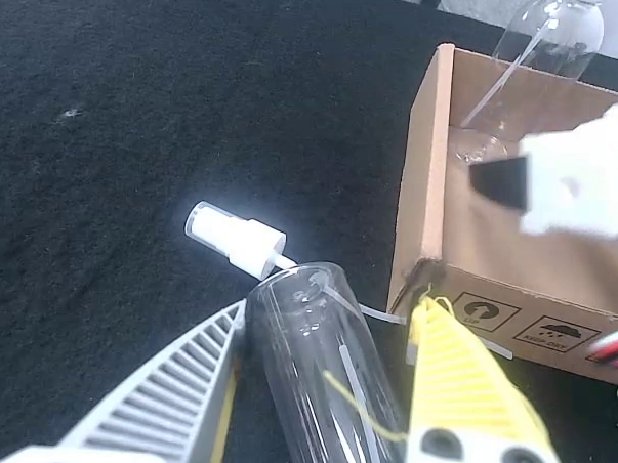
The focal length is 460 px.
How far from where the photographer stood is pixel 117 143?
258 millimetres

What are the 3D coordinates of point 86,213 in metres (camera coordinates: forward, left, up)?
(0.229, 0.110, 0.009)

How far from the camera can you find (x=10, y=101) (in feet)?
0.865

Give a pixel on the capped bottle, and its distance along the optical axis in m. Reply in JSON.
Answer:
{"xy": [326, 387], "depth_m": 0.155}

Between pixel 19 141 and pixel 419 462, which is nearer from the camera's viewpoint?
pixel 419 462

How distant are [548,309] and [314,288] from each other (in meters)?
0.091

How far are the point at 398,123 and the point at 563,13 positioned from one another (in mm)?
109

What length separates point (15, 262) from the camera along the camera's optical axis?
209 millimetres

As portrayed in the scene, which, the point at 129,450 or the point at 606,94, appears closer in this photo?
the point at 129,450

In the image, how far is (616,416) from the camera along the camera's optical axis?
0.211m

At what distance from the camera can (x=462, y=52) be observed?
10.61 inches

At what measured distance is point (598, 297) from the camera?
0.246 m

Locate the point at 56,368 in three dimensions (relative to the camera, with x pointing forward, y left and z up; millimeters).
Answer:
(186, 101, -55)

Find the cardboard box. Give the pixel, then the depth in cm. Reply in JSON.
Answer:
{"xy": [423, 171], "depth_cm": 21.9}

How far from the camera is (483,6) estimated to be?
1.706 ft

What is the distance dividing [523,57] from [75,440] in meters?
0.251

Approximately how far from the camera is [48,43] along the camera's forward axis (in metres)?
0.298

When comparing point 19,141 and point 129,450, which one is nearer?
point 129,450

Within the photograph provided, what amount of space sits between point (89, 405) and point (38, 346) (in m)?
0.034
